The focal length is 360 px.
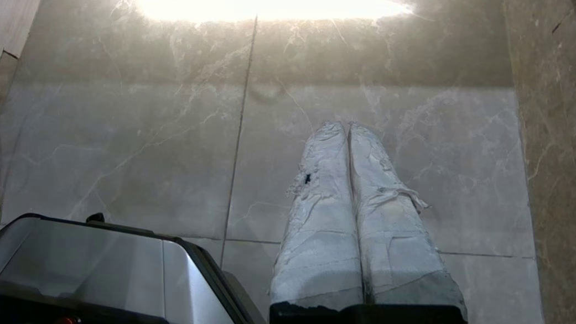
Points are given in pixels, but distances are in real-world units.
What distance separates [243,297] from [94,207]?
328mm

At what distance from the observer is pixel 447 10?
0.709 meters

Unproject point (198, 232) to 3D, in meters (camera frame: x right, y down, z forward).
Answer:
(-0.153, 0.122, 0.640)

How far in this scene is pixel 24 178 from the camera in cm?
72.8

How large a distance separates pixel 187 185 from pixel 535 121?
61.4 cm

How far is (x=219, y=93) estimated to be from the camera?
2.292 feet

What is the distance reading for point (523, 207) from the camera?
57.7 cm

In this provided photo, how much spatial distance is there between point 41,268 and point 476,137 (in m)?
0.675

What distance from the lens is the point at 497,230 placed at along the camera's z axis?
573 mm

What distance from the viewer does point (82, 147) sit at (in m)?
0.725

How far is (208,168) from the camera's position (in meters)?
0.662

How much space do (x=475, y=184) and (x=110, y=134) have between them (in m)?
0.681

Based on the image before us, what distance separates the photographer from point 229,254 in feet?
2.063

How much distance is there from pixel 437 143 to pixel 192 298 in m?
0.468

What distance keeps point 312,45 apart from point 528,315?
23.64 inches

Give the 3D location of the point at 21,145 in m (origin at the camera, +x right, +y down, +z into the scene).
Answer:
(-0.523, -0.033, 0.749)

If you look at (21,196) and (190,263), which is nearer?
(190,263)

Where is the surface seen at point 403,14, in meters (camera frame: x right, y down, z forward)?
(0.239, -0.305, 0.719)

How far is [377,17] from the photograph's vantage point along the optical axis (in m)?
0.723

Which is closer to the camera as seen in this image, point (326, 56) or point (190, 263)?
point (190, 263)

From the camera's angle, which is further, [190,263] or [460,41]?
[460,41]
